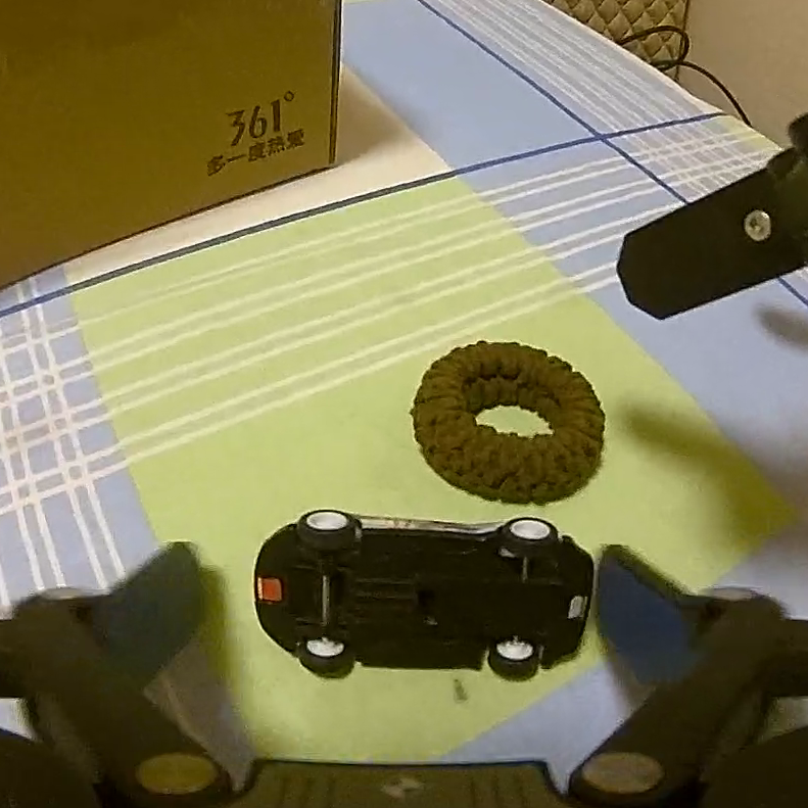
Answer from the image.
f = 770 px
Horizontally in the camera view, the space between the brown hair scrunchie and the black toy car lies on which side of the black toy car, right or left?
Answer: right
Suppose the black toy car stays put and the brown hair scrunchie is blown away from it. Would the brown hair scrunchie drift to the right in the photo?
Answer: yes
